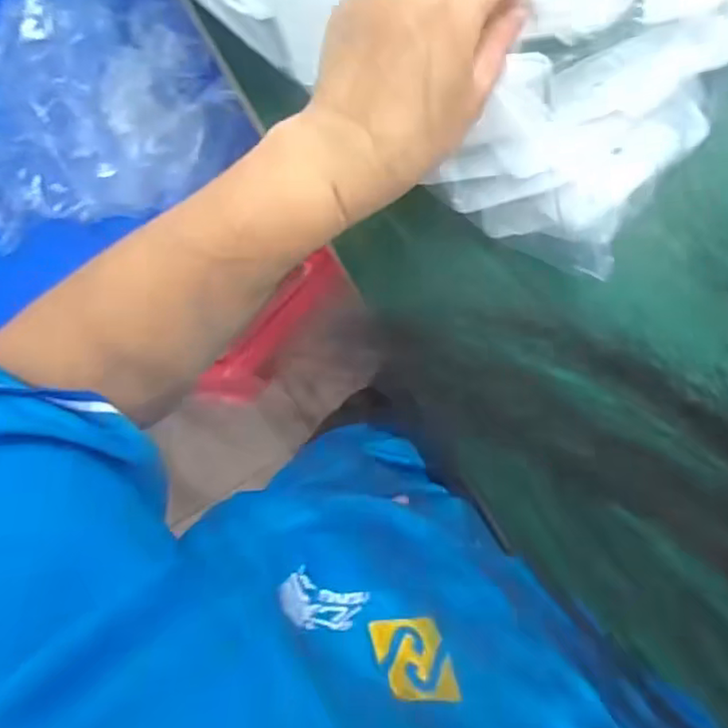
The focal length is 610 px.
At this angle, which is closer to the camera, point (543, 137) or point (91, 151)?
point (543, 137)

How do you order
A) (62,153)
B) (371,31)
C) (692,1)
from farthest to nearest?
(62,153) → (692,1) → (371,31)

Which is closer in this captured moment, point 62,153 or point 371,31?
point 371,31

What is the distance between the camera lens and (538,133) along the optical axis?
293 millimetres

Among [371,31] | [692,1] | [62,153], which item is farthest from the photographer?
[62,153]

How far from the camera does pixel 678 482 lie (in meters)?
0.330

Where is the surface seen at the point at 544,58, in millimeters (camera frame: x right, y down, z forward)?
(99, -168, 304)

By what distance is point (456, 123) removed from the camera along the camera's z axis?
0.229m

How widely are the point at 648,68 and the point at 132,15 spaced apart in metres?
0.447

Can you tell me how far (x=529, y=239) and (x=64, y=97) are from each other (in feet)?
1.626

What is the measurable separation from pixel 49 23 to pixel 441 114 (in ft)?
1.631

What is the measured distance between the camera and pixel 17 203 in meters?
0.626

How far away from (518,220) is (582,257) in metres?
0.040

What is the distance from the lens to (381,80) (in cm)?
21.6

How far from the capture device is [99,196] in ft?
1.918

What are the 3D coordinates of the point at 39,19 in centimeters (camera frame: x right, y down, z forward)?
(-28.4, -30.8, 53.3)

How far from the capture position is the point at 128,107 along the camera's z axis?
529 millimetres

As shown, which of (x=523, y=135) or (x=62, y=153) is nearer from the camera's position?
(x=523, y=135)

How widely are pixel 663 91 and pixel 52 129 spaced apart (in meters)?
0.528

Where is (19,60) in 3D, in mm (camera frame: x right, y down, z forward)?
(-316, -285, 567)

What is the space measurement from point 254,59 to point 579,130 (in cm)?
18.0

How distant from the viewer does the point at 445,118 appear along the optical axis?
8.83 inches

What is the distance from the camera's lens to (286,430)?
0.347m
